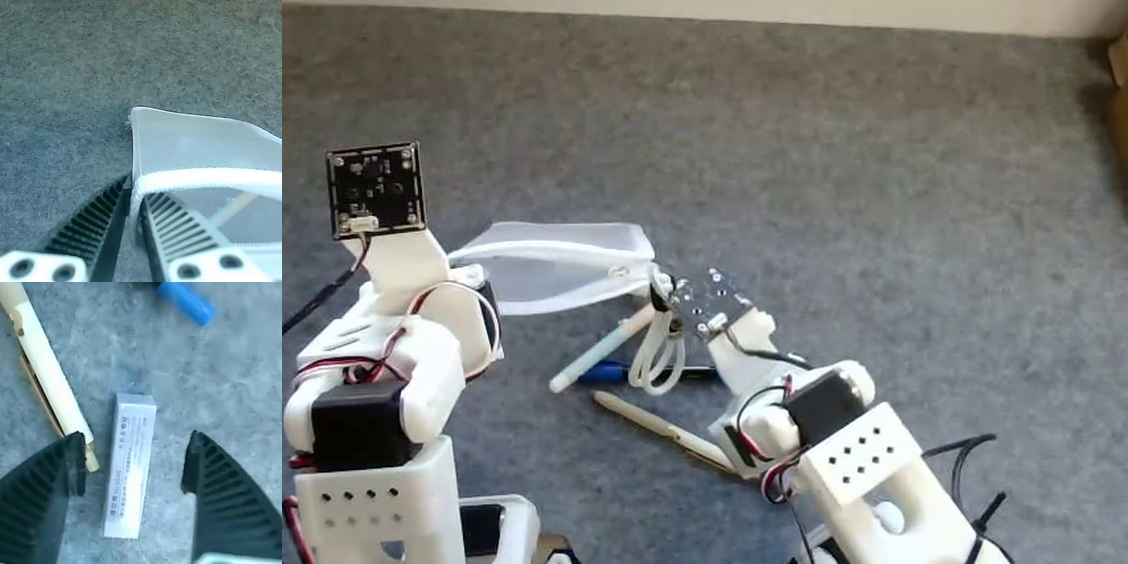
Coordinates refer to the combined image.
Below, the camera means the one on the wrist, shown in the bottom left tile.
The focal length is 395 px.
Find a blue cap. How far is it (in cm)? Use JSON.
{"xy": [186, 300], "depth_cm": 16.2}
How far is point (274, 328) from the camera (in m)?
0.173
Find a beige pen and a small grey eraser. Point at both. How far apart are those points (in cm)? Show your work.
Beige pen: pixel (27, 344), depth ≈ 16.3 cm
Small grey eraser: pixel (130, 465), depth ≈ 16.8 cm
Gap across the image ≈ 6.6 cm
Depth gap = 16.8 − 16.3 = 0.5 cm
Distance = √(gap across the image² + depth gap²) = √(6.6² + 0.5²) = 6.6 cm
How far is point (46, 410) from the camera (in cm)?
17.2
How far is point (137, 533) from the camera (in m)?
0.178
